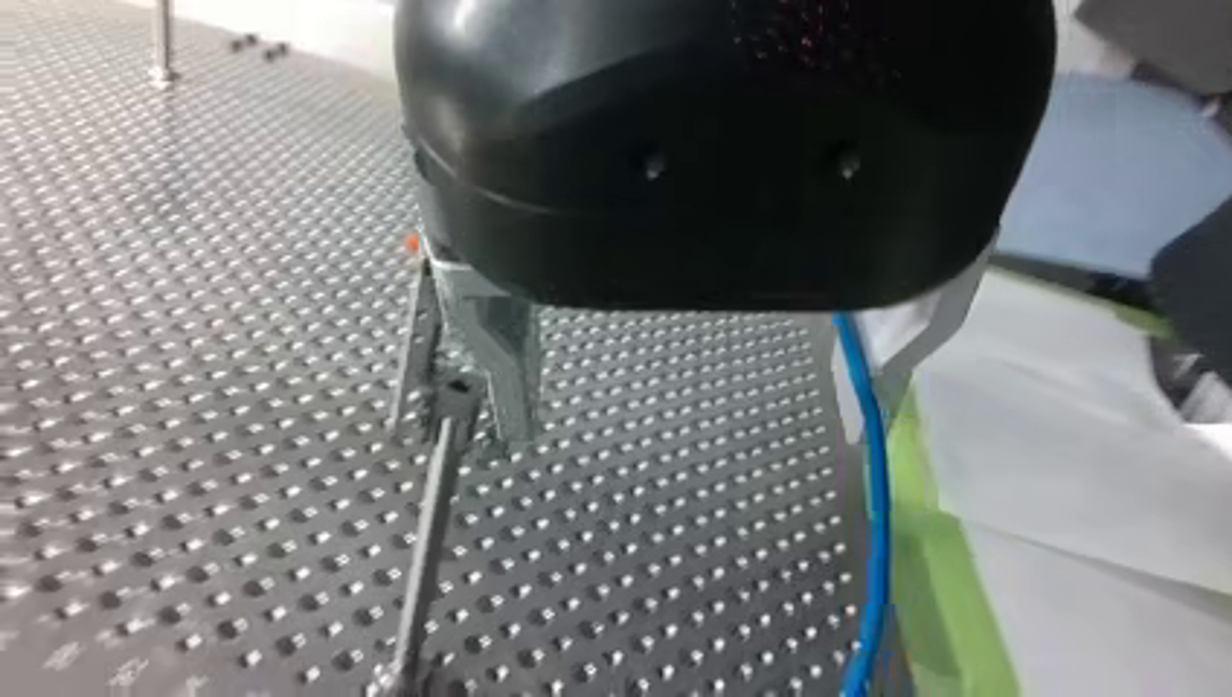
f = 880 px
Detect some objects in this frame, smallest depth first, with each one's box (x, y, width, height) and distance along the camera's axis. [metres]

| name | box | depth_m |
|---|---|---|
| metal post | [372, 375, 110, 322] | 0.234 |
| metal rod | [392, 418, 70, 270] | 0.249 |
| white paper sheet | [968, 526, 264, 171] | 0.419 |
| white paper sheet | [915, 276, 317, 316] | 0.618 |
| metal post | [151, 0, 26, 90] | 0.679 |

